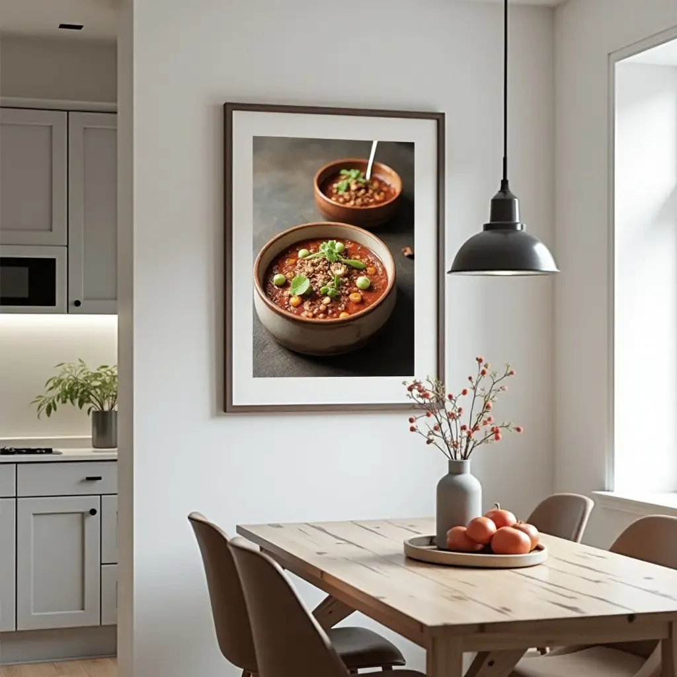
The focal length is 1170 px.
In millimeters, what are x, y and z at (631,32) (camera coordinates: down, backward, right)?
(-1089, -4145, 1042)

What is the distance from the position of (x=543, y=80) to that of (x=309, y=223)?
1146 mm

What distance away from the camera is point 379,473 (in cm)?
443

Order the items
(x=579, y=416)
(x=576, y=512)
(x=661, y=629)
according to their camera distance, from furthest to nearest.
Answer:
(x=579, y=416), (x=576, y=512), (x=661, y=629)

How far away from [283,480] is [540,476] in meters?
1.06

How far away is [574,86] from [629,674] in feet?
7.68

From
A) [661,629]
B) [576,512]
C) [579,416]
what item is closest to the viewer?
[661,629]

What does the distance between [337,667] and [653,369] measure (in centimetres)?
223

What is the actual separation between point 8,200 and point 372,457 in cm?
219

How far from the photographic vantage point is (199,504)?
4.21 m

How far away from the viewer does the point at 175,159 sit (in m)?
4.21

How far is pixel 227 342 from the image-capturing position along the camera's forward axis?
4234 mm

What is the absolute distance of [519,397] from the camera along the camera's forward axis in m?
4.61

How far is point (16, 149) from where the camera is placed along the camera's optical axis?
5367 mm

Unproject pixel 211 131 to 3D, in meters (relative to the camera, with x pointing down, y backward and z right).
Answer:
(-0.75, -4.25, -0.46)

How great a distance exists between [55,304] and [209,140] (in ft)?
5.03

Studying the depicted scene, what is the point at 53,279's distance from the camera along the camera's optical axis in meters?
5.40

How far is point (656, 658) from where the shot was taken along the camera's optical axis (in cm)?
275

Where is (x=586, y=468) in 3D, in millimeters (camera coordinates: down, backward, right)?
(493, -4422, 939)

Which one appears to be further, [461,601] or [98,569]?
[98,569]

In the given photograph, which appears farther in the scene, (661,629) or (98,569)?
(98,569)

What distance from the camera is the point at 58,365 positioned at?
574cm

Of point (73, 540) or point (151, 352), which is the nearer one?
point (151, 352)
